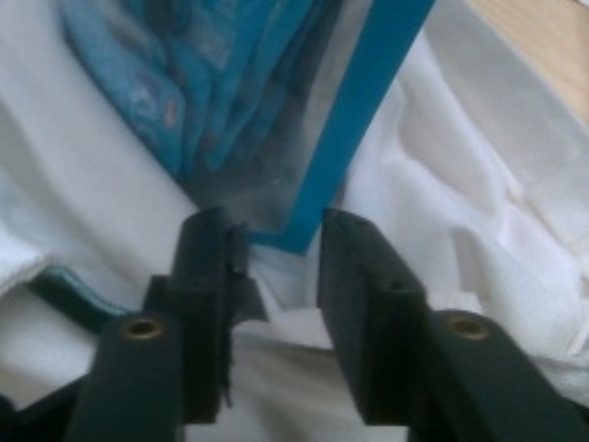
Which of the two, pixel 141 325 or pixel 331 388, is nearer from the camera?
pixel 141 325

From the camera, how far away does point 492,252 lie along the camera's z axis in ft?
0.652

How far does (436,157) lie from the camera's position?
230 mm

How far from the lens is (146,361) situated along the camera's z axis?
6.0 cm

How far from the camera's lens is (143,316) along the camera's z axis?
0.069m

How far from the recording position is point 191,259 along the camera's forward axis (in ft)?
0.269

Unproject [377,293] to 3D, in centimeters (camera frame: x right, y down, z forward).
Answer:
(1.2, 1.1, 7.7)

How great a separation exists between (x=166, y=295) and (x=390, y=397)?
0.126 ft

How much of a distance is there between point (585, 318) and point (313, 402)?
117 mm

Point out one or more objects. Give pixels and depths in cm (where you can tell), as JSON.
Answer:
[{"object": "bag", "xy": [30, 182], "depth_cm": 17.8}, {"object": "pouch", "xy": [202, 46]}]

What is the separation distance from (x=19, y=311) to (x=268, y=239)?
9.1 cm

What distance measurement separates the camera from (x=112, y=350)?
62mm

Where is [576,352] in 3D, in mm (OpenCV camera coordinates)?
(103, 48, 197)

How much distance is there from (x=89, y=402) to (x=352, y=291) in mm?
46

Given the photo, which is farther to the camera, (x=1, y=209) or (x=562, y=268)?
(x=562, y=268)

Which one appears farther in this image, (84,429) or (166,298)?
(166,298)

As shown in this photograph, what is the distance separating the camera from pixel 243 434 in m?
0.151

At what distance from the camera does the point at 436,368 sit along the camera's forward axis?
68 mm
